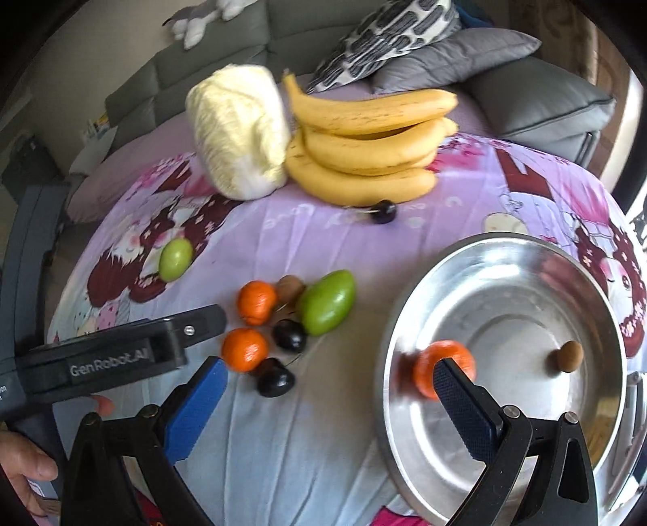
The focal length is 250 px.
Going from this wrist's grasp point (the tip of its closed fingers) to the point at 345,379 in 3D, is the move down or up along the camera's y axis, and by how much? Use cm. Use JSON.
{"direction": "down", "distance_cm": 3.0}

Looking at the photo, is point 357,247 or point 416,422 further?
point 357,247

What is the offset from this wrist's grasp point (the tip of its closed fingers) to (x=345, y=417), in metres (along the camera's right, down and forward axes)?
(0.011, 0.053, 0.023)

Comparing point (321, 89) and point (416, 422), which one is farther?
point (321, 89)

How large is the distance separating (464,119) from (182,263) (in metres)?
0.507

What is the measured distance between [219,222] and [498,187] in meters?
0.347

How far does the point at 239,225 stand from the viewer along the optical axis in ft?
0.878

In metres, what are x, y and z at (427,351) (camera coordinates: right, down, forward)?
(0.063, 0.042, 0.146)

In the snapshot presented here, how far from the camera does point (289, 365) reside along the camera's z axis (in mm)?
181

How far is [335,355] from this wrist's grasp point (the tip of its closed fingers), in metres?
0.051

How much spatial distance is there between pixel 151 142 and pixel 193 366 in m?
1.092

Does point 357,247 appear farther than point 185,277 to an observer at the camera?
No

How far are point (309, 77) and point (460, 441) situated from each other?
939mm

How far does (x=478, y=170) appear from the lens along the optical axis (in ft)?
0.824

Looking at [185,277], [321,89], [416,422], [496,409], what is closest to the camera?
[496,409]

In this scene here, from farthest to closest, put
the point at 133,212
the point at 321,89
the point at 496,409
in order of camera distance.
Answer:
the point at 321,89
the point at 133,212
the point at 496,409

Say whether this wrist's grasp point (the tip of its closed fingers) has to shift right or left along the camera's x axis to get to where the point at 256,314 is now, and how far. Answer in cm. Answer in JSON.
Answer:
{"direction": "left", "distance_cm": 5.6}

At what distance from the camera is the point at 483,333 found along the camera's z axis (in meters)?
0.163

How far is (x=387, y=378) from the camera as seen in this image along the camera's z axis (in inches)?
5.39

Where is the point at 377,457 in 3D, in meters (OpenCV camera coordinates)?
(0.032, 0.113, 0.133)

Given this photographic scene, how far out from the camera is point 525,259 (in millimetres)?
164

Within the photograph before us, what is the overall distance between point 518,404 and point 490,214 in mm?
185

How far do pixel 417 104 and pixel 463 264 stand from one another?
162 mm

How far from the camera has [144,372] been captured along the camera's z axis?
0.223ft

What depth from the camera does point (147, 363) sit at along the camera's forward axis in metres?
0.070

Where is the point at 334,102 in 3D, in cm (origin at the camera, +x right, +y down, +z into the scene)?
(0.6, -17.7, 19.4)

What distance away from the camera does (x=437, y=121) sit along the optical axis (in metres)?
0.209
